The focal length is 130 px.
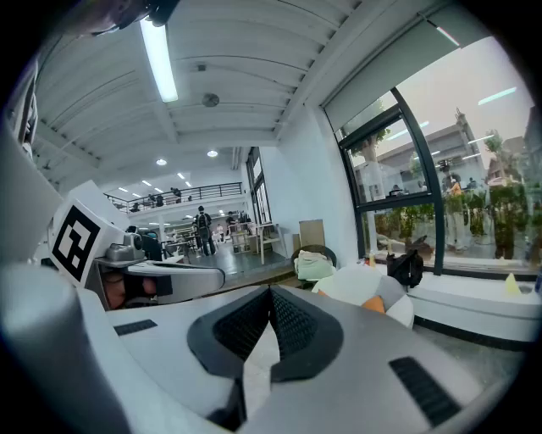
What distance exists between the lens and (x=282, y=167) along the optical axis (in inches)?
99.34

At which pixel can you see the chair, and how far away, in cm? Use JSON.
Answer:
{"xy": [360, 284], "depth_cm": 96.2}

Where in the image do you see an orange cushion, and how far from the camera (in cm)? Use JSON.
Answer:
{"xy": [372, 302], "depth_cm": 76.3}

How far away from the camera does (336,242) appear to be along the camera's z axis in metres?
1.486

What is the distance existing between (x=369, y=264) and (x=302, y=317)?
1.618 meters

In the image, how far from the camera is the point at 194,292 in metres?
0.112

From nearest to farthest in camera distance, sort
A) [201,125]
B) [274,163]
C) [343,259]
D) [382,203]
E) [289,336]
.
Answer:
[289,336]
[382,203]
[343,259]
[201,125]
[274,163]

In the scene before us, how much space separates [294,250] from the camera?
2498 mm

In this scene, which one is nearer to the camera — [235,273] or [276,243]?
[235,273]

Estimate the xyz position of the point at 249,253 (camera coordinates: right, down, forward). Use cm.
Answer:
(-61.6, 89.5, 353.3)

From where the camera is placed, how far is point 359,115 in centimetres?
105.7

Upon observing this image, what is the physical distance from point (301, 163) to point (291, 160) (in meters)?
0.325

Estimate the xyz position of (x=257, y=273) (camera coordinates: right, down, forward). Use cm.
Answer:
(-23.5, 92.1, 216.6)

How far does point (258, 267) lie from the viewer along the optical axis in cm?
234.0

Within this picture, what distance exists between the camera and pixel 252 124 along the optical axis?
2007 millimetres

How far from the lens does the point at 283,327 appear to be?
0.269 feet

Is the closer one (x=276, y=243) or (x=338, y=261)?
(x=338, y=261)

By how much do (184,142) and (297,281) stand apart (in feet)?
9.927

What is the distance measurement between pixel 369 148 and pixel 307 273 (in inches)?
61.03
